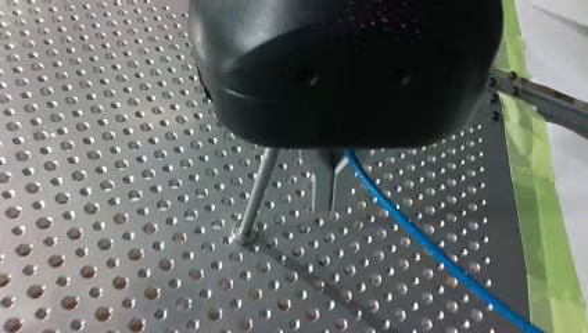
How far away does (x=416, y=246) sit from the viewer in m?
0.333

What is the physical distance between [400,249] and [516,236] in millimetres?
118

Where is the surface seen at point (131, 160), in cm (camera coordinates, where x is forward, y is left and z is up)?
(31.0, 12.3, 1.4)

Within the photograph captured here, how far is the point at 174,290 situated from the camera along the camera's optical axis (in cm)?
26.4

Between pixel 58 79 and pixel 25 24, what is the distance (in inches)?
2.89

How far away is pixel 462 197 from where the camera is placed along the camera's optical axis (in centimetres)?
37.8

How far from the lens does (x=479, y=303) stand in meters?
0.318

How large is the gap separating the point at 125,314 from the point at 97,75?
0.202 meters

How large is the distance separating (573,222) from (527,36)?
313mm

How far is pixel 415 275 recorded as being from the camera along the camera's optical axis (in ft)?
1.042

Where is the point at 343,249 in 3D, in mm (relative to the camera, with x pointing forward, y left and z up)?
(314, -33, -52)

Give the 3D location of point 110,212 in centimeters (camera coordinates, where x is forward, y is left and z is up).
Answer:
(28.2, 12.6, -2.2)

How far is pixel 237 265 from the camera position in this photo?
285 mm

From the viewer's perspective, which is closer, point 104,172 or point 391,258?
point 104,172

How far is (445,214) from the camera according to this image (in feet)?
1.183

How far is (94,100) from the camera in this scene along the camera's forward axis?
33.2cm

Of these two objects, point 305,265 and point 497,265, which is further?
point 497,265

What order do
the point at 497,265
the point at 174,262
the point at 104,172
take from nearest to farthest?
the point at 174,262 → the point at 104,172 → the point at 497,265

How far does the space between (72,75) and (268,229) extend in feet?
0.666

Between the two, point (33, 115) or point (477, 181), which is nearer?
point (33, 115)

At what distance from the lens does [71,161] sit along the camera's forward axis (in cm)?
30.1

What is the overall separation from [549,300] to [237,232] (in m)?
0.253

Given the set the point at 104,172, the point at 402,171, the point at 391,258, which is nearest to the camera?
the point at 104,172
